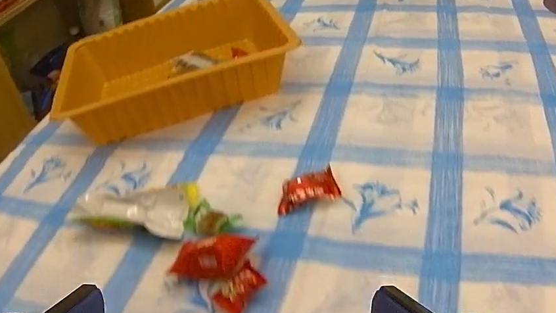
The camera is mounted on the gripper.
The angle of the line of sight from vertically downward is 51 deg.
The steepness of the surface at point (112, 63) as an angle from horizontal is 75 deg.
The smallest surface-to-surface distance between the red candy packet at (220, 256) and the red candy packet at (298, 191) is 4.8 cm.
